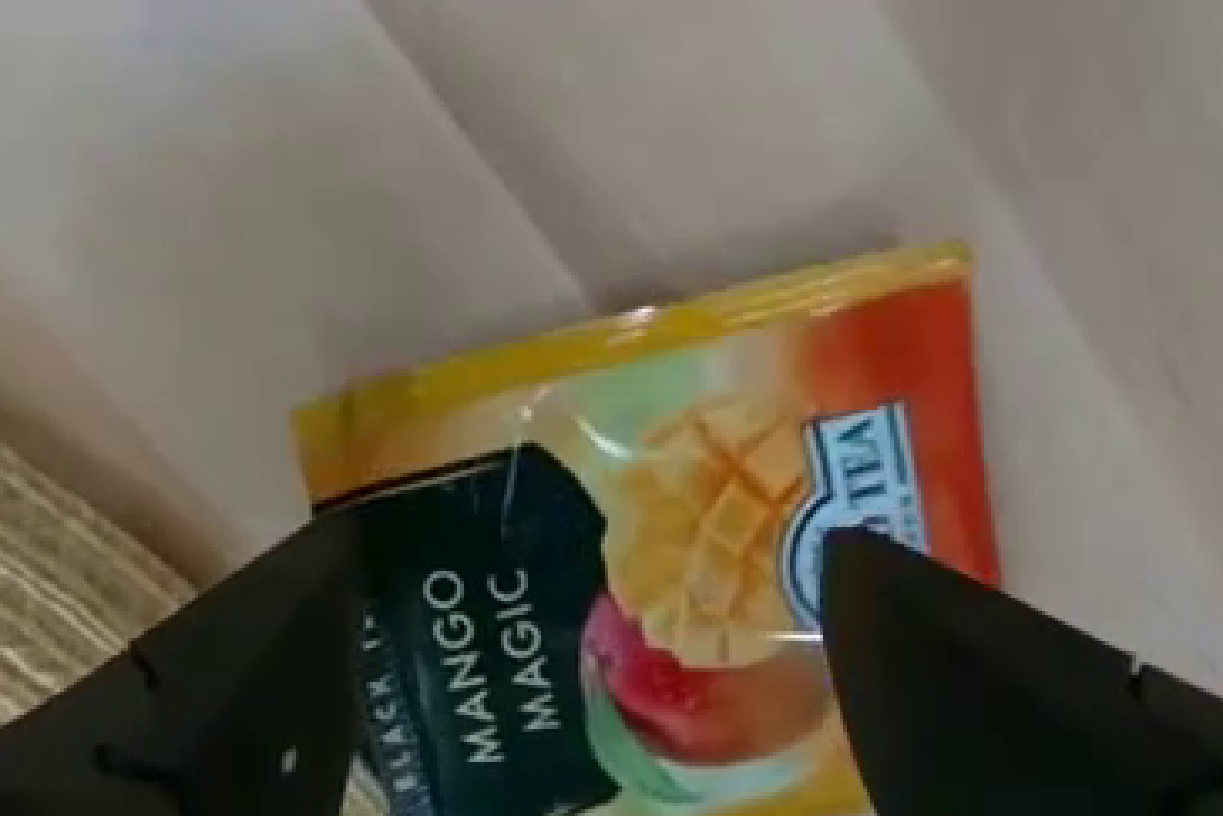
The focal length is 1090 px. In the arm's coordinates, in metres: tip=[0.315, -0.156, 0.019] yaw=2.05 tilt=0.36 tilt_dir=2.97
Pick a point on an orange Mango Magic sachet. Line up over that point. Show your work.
Orange Mango Magic sachet: at (603, 475)
Spot straight below the gripper: (573, 542)
Offset right in the picture ~ 0.004 m
Offset up in the picture ~ 0.007 m
Picture right, in the arm's axes = (cos(yaw), sin(yaw)) = (cos(2.05), sin(2.05)) = (-0.461, 0.887)
Picture up, in the arm's axes = (-sin(yaw), cos(yaw)) = (-0.887, -0.461)
Move = offset right * picture right + offset up * picture up = 0.004 * (-0.461, 0.887) + 0.007 * (-0.887, -0.461) = (-0.008, 0.000) m
Goal = tip + move = (0.315, -0.156) + (-0.008, 0.000) = (0.307, -0.156) m
Length of the move = sqrt((-0.008)**2 + 0.000**2) = 0.008 m
Lined up to begin with (within 0.02 m)? 0.008 < 0.02, so yes
